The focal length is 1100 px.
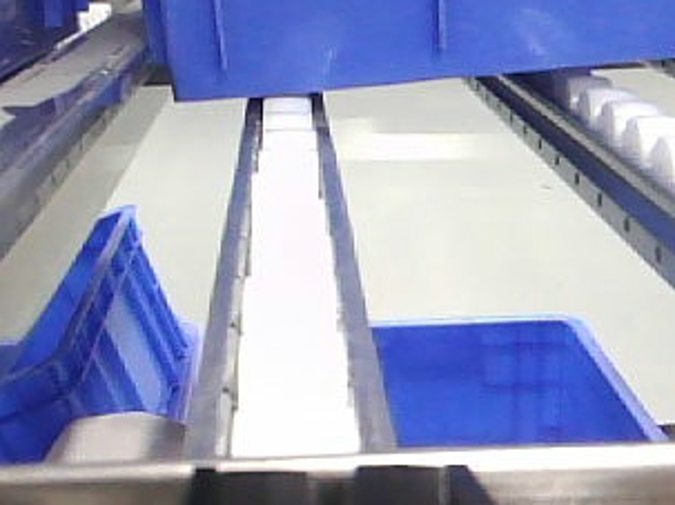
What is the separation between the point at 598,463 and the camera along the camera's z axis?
126 millimetres

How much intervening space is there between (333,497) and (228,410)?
0.310ft

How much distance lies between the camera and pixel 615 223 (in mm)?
474

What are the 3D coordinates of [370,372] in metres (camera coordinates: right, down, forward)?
(0.006, 0.022, 0.202)

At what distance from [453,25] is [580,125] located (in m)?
0.07

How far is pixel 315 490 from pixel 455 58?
17.02 inches

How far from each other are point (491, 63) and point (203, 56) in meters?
0.13

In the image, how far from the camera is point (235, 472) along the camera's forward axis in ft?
0.33

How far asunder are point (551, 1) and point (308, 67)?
0.377ft

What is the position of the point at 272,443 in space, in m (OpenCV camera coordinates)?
(-0.011, 0.031, 0.179)

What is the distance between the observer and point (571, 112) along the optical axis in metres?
0.52

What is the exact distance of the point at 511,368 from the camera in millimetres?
1119

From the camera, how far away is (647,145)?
0.45m

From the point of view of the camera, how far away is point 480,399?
1.12 m

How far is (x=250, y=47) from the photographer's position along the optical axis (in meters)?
0.51

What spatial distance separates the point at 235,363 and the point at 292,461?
0.359 ft

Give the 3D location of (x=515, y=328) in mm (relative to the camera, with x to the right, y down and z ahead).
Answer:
(180, 77, 1118)

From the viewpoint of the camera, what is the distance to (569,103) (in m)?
0.52
